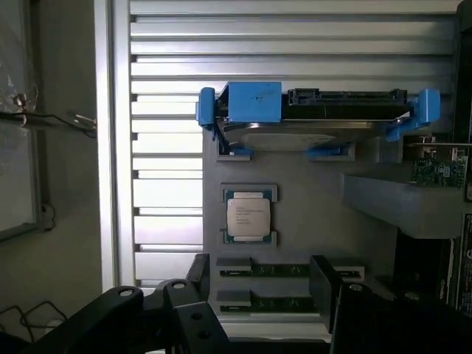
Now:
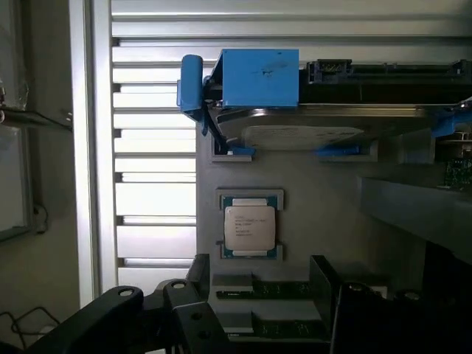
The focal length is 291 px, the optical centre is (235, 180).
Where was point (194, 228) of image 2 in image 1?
[201, 218]
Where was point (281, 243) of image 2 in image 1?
[275, 230]
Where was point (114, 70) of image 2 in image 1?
[132, 82]
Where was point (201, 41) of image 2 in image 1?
[208, 57]
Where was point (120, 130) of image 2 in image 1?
[137, 133]
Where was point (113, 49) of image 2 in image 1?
[132, 64]
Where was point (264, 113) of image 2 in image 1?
[257, 125]
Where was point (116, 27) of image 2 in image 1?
[134, 46]
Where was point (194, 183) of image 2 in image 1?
[201, 179]
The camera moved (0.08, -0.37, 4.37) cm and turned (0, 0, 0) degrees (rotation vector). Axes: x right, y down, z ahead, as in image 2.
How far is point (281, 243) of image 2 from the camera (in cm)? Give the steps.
Match in image 1: (275, 230)
Lens distortion: small
Corrected for the turn = (275, 230) rotated by (0, 0, 0) degrees = (275, 230)
Shift in y = 230 - 243 = -13 px
Pixels from centre = 230 - 180 = 50 px
Depth = (focal length · move down - pixels from centre · move ahead) / shift = (291 · (-0.37) - 50 · 4.37) / (-13) = (-107.67 - 218.5) / (-13) = -326.17 / (-13) = 25.1 cm
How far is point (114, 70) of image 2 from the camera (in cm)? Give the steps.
Match in image 1: (132, 82)
Lens distortion: small
Corrected for the turn = (132, 82) rotated by (0, 0, 0) degrees = (132, 82)
Shift in x = 132 - 114 = 18 px
Pixels from centre = 132 - 235 = -103 px
Depth = (focal length · move right - pixels from centre · move ahead) / shift = (291 · 0.08 - (-103) · 4.37) / 18 = (23.28 - (-450.11)) / 18 = 473.39 / 18 = 26.3 cm
